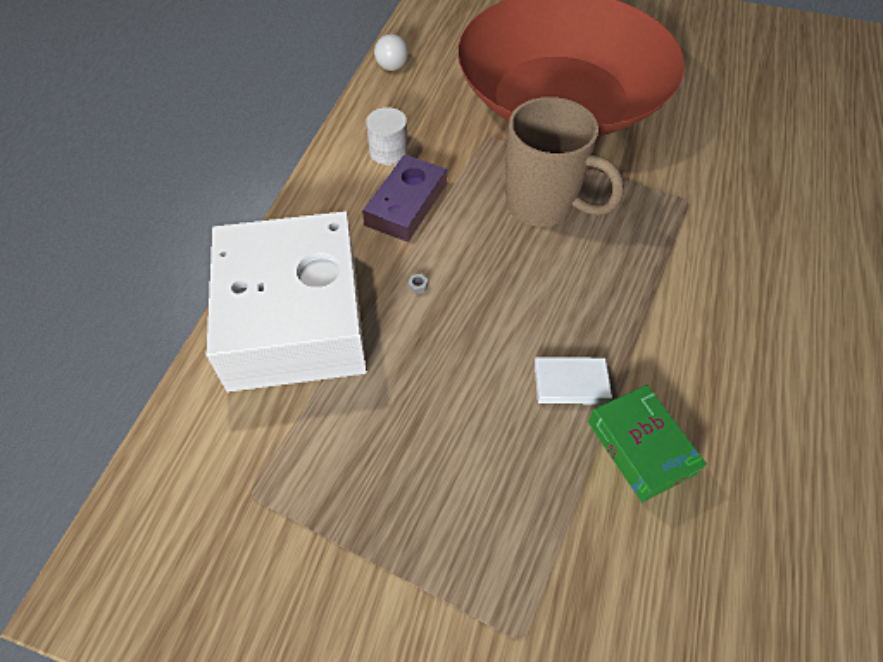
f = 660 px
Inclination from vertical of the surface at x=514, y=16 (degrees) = 35
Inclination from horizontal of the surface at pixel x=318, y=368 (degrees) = 90
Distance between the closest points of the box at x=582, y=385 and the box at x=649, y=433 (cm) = 0.6
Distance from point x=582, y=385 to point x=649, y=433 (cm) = 6.4
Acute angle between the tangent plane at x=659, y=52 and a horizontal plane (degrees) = 54
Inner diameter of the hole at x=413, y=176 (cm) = 2.4
